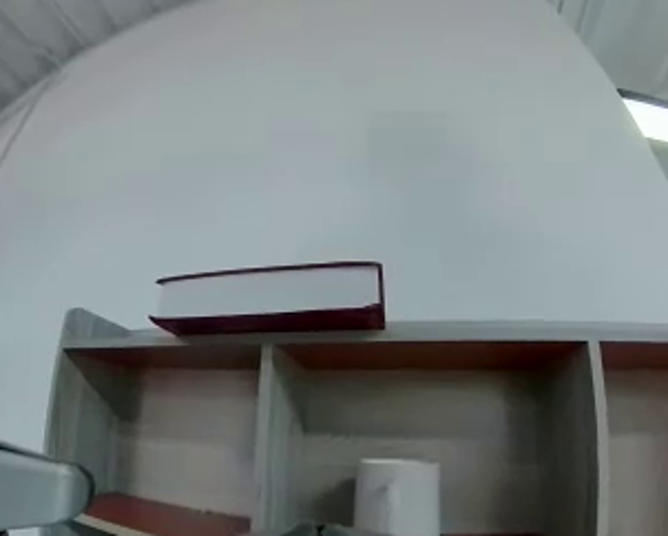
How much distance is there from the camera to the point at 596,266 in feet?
1.39

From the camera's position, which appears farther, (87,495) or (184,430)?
(184,430)

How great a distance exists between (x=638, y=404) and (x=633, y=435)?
0.136 ft

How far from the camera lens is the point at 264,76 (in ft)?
2.61

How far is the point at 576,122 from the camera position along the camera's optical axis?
567mm

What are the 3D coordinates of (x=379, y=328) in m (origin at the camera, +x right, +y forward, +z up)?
(0.041, 0.297, -0.054)

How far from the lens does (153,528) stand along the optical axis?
25.9 cm

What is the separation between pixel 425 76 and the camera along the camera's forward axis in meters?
0.69

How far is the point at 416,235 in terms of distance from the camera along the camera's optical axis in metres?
0.50

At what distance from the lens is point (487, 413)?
359mm

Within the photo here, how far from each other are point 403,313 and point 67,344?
17.95 inches

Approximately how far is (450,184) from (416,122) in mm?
160

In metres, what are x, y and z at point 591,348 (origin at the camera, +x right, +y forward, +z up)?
(0.234, 0.254, -0.059)

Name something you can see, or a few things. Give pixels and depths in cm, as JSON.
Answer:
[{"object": "cup", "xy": [397, 501], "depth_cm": 23.2}]

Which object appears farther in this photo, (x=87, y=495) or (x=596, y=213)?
(x=596, y=213)

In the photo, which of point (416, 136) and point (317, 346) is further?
point (416, 136)

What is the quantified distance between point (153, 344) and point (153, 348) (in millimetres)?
15

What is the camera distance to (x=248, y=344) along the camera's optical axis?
31.9 cm
